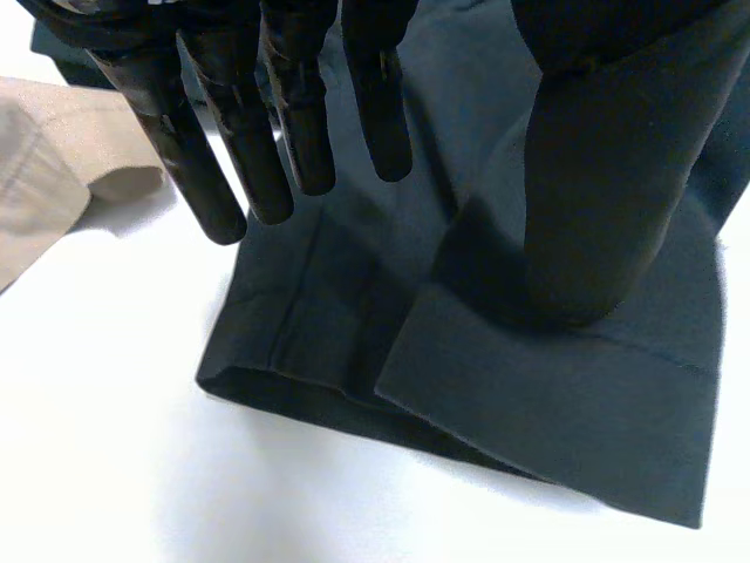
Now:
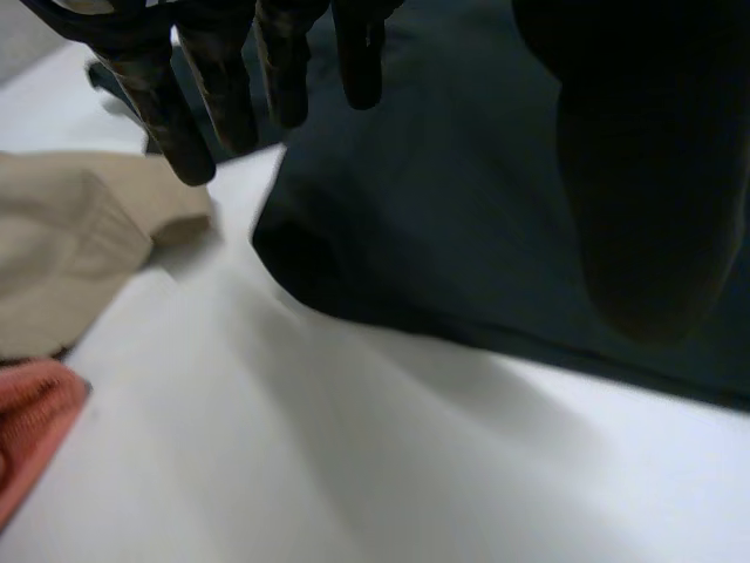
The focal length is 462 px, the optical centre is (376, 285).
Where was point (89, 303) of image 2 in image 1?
[9, 259]
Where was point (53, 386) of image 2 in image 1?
out of view
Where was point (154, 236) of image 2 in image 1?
[92, 188]
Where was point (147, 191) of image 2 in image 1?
[87, 136]
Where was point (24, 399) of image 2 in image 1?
out of view
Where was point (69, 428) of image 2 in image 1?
out of view
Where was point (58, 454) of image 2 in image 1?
out of view
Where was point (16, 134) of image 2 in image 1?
out of view
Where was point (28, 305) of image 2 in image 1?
out of view
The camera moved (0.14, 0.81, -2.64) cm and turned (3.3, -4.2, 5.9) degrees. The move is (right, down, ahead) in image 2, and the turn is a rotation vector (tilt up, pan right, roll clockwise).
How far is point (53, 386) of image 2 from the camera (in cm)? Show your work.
In image 1: out of view, so can't triangulate
Depth by eye ≈ 22.0 cm
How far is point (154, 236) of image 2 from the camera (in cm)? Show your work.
In image 1: (92, 188)
Lens distortion: small
Corrected for the turn = (92, 188) rotated by (-3.3, 4.2, -5.9) degrees = (132, 245)
Shift in x = 132 - 154 = -22 px
Pixels from centre = 132 - 376 = -244 px
Depth = (focal length * move right - pixels from centre * move ahead) / shift = (462 * 0.14 - (-244) * (-2.64)) / (-22) = (64.68 - 644.16) / (-22) = -579.48 / (-22) = 26.3 cm
